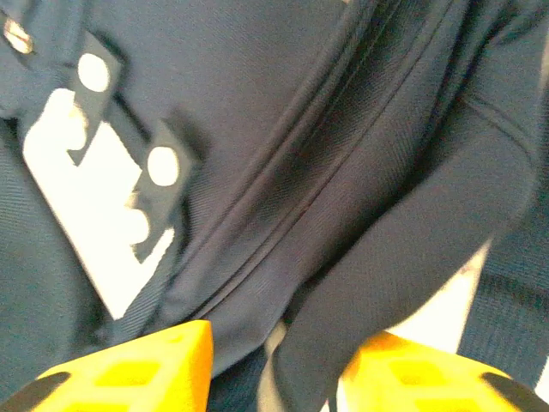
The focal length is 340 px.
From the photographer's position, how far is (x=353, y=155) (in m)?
0.09

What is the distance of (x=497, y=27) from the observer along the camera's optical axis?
0.257 feet

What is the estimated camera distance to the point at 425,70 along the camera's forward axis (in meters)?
0.08

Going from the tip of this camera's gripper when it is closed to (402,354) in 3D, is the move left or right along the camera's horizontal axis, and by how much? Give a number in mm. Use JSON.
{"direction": "right", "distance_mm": 27}

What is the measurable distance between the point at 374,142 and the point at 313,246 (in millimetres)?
33

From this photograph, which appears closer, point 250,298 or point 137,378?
point 137,378

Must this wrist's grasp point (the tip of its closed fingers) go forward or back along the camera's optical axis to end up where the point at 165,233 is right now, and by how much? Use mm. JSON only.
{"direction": "forward", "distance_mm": 32}

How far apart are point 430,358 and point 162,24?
136 millimetres

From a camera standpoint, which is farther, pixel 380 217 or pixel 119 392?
pixel 380 217

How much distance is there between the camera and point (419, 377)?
7.0 cm

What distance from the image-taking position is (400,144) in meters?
0.09

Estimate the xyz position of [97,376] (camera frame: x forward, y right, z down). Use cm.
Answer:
(6.4, -3.4, 3.2)

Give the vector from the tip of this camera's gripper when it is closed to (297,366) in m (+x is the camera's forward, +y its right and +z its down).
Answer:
(-0.010, 0.005, 0.003)

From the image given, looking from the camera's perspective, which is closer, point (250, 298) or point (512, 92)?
point (512, 92)

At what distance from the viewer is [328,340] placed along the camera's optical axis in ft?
0.26

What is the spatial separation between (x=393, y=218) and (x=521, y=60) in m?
0.04

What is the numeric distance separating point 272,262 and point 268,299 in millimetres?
12

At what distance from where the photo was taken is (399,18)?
8.3 cm

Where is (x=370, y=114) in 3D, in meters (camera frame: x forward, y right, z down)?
(0.087, 0.025, -0.024)

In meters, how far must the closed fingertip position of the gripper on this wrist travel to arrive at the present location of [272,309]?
0.01

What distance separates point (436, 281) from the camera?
7.5 cm

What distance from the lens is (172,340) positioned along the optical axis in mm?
79

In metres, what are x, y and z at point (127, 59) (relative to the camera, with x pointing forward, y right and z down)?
(0.138, -0.060, -0.061)
